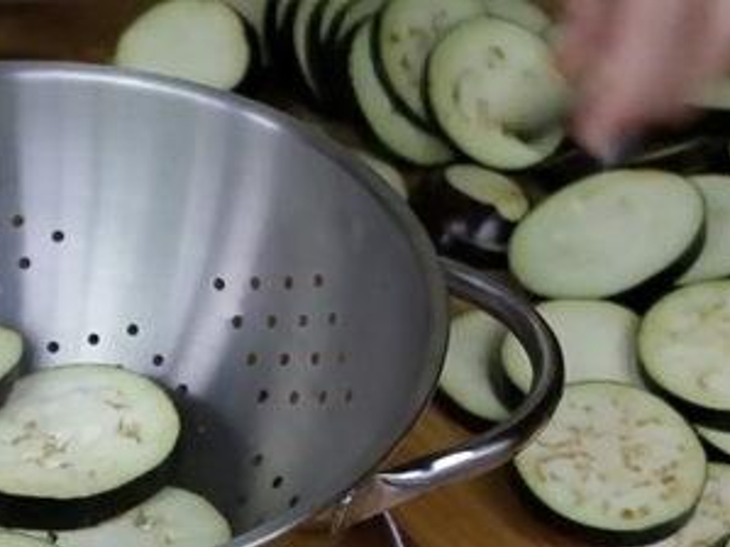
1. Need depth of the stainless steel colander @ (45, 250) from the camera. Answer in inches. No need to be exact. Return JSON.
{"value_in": 41}
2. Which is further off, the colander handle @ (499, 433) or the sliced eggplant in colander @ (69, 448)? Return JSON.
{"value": "sliced eggplant in colander"}
